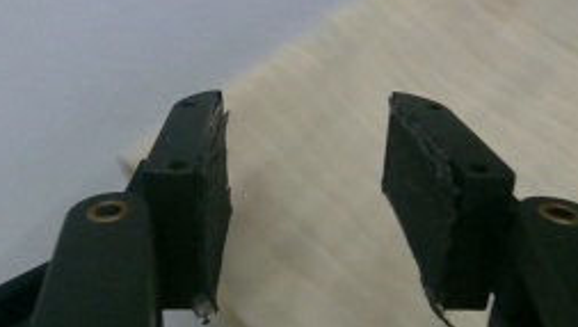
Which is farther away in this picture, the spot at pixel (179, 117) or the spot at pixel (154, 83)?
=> spot at pixel (154, 83)
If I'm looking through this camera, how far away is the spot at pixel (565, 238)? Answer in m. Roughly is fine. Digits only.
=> 0.07
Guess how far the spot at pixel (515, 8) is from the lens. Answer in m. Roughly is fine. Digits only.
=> 0.20
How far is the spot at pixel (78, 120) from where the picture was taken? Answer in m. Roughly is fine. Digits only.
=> 0.16
